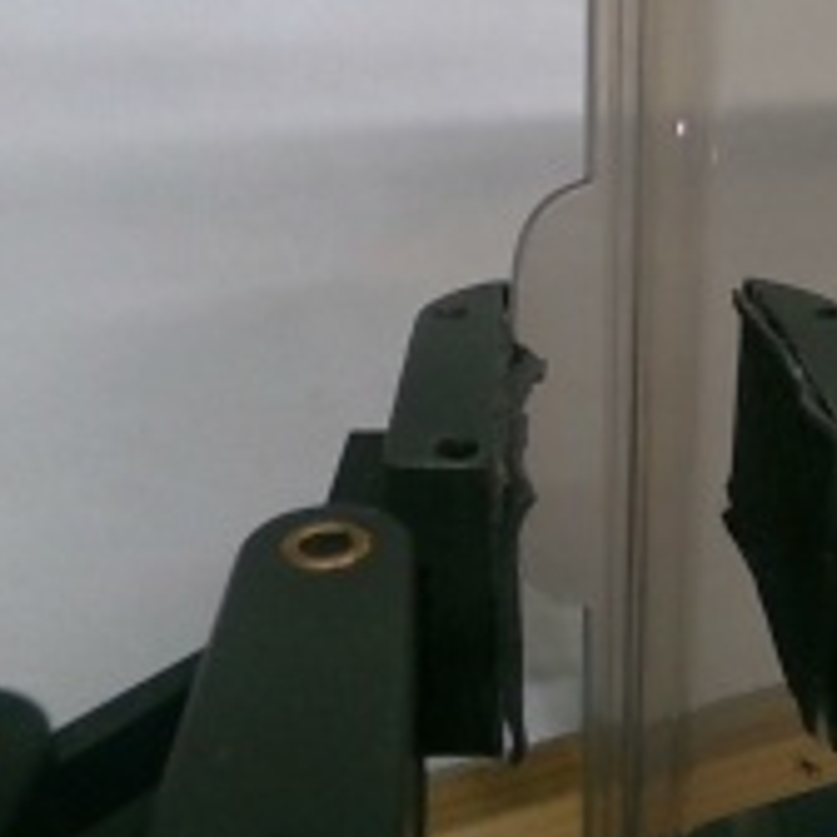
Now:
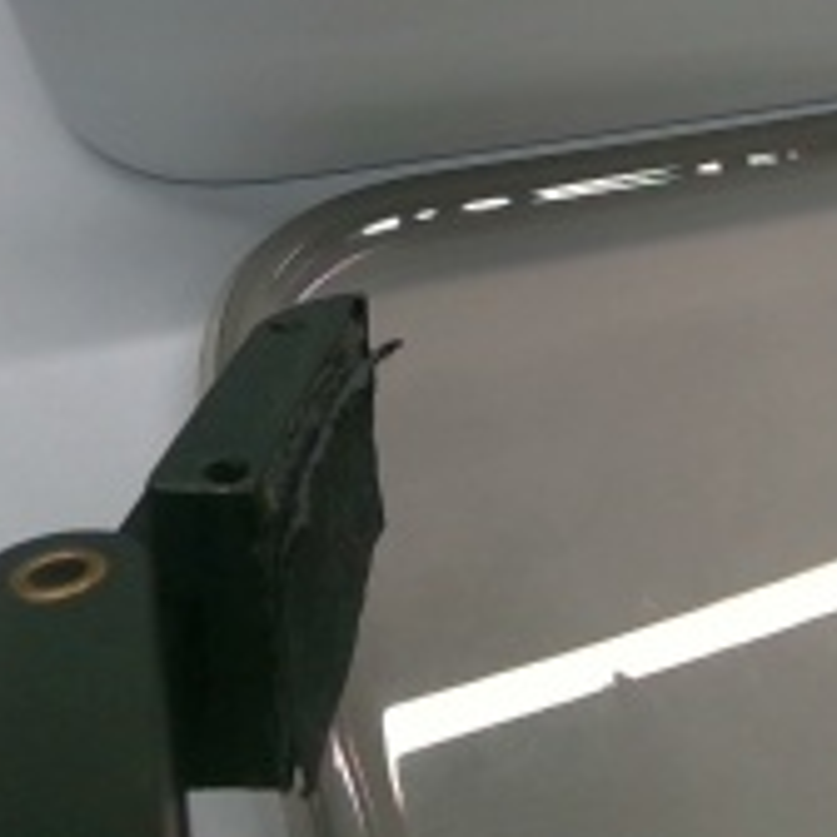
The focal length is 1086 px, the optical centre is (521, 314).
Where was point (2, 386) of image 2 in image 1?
out of view
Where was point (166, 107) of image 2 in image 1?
out of view
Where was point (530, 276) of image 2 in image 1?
out of view
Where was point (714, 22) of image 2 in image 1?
out of view
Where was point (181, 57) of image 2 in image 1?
out of view
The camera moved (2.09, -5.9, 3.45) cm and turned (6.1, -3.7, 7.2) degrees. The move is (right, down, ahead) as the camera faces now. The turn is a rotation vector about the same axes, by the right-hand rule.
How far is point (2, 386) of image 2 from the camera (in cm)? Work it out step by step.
Same point in image 1: out of view, so can't triangulate
Depth ~ 15.1 cm
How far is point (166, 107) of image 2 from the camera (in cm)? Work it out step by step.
Same point in image 1: out of view, so can't triangulate
Depth ~ 15.9 cm
